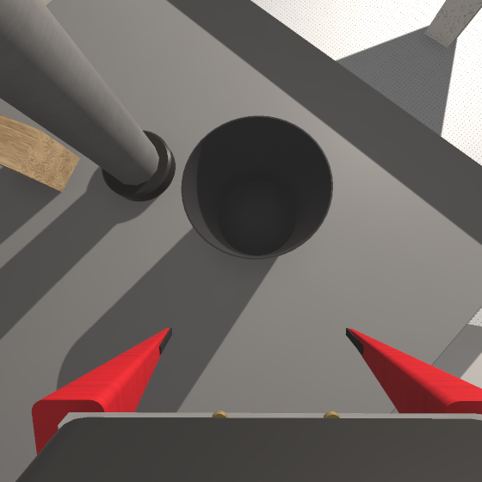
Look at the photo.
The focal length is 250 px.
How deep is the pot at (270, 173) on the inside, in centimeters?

10

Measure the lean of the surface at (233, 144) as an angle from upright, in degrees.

7

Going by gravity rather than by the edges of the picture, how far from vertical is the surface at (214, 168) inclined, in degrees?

7

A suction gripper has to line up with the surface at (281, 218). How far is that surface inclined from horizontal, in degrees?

0

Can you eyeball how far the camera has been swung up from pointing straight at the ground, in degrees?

11

